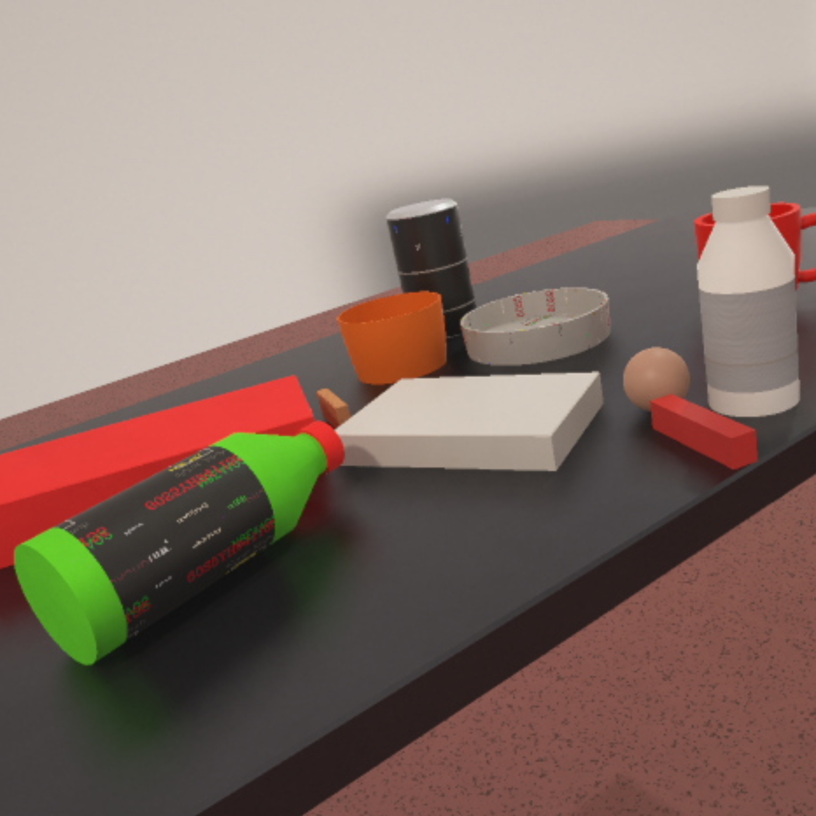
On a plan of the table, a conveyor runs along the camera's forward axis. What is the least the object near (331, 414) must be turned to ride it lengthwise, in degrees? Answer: roughly 17°
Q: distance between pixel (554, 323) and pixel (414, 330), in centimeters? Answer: roughly 14cm
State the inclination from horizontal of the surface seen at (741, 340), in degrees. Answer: roughly 90°
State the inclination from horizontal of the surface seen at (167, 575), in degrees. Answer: roughly 88°
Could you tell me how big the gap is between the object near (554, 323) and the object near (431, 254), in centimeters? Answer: roughly 2cm
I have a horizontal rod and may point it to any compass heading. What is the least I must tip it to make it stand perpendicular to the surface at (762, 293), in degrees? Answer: roughly 1°
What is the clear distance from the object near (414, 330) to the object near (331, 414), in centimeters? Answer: roughly 6cm
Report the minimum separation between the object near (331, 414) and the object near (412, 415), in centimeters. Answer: roughly 2cm
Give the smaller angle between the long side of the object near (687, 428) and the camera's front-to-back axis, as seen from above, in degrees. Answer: roughly 13°
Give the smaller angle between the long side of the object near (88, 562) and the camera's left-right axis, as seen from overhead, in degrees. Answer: roughly 50°
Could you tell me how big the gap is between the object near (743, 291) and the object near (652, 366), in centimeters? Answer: roughly 1cm
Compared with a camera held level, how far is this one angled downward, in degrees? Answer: roughly 19°
